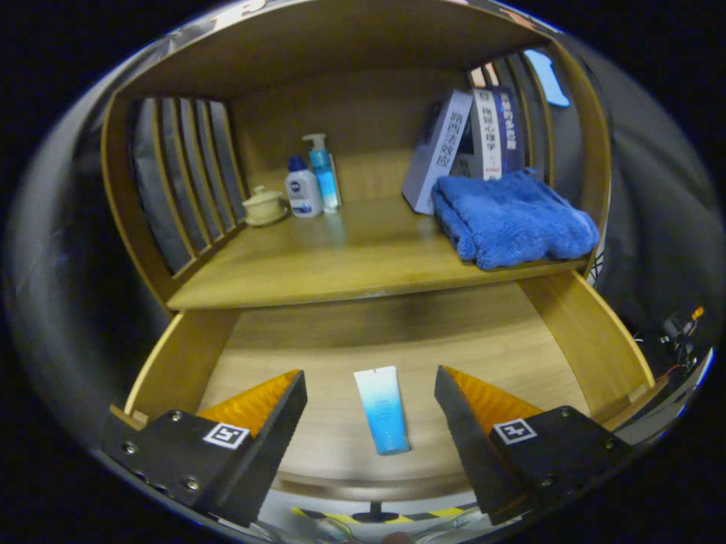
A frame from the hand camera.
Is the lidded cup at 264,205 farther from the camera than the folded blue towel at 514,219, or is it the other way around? the lidded cup
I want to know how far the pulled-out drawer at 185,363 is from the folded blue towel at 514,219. 0.413 meters
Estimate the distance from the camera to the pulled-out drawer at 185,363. 0.232 meters
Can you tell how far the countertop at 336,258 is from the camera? 0.284 meters
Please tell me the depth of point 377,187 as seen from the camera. 0.498 meters
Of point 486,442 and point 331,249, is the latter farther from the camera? yep
